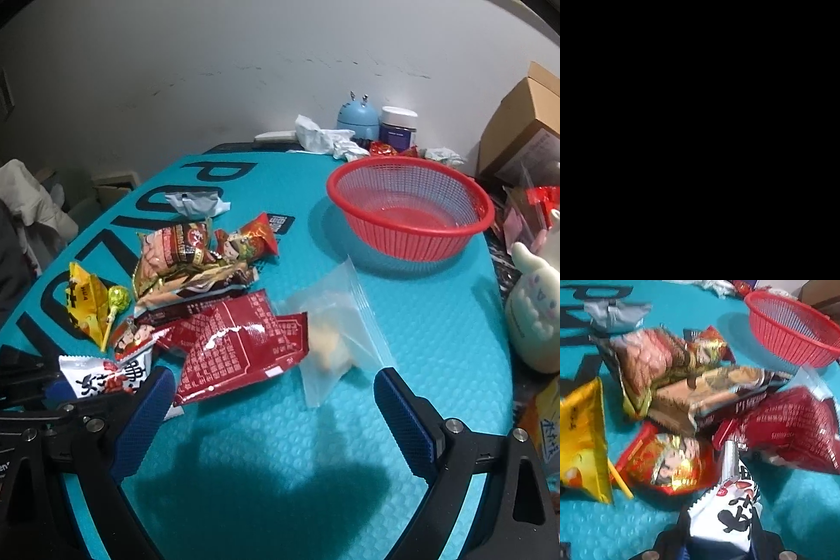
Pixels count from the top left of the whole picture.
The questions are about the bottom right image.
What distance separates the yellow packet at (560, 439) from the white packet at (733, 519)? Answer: Somewhere around 9.4 cm.
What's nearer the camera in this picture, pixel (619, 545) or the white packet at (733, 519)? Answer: Looks like the white packet at (733, 519).
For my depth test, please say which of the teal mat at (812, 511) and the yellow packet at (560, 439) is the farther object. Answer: The teal mat, I'd say.
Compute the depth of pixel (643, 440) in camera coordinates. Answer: About 14.7 cm.
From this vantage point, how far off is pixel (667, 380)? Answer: Around 17.8 cm.
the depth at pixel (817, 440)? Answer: Around 13.7 cm.
